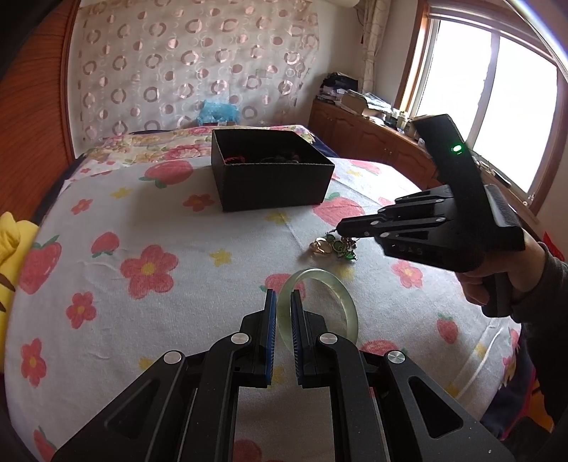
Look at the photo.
[request] What distance separates the spot at <317, 347> from the camera, in cm? Reply in plain English.
[reply] That's 7.6cm.
[request] Guess how far the spot at <431, 241> is from the lens. I need it in cm. Reply in plain English.
[reply] Close to 12.3cm.
[request] Estimate the distance from the camera to the bed at <178, 267>. I need it in cm. Reply in plain English.
[reply] It's about 16.7cm away.
[request] Please tell me the depth of the spot at <234, 61> as seen from the camera. I need it in cm. Reply in plain English.
[reply] That's 141.2cm.
[request] What's the z-distance of the spot at <427, 294> from the camera, in cm? Reply in plain English.
[reply] 19.4cm or so.
[request] how far the spot at <203, 107> from the spot at <427, 294>
I need it in cm. Reply in plain English.
[reply] 212.1cm
